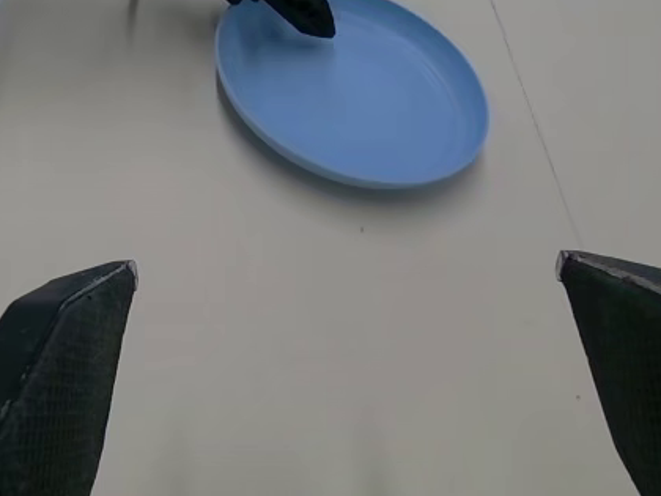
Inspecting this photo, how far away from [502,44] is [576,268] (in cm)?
46.2

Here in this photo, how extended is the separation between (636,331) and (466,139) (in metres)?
0.347

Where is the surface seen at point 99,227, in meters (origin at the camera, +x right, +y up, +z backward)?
(-0.118, 0.010, -0.311)

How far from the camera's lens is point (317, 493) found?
27.5cm

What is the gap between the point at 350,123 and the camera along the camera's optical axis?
1.310ft

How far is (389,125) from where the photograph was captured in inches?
16.11

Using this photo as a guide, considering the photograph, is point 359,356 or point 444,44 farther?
point 444,44

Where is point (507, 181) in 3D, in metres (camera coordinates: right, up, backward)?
(0.118, 0.045, -0.424)

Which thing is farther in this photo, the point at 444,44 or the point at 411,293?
the point at 444,44

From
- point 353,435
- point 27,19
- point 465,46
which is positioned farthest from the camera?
point 465,46

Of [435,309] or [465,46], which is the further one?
[465,46]

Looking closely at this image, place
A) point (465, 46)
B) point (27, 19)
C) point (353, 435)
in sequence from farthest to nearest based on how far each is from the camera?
point (465, 46) > point (27, 19) > point (353, 435)

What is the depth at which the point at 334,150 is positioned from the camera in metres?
0.379

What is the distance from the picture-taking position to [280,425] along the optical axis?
28.6 cm

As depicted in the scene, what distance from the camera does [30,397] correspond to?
0.063 m

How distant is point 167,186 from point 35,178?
2.71 inches

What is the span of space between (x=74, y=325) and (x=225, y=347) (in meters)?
0.225

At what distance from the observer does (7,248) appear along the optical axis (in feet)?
0.952

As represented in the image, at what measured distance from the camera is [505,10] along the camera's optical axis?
55.2 centimetres

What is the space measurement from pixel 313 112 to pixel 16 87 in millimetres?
178

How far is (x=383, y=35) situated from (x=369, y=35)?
0.012m

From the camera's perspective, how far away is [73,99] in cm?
34.7

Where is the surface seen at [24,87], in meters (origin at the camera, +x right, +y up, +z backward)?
(-0.176, 0.092, -0.341)
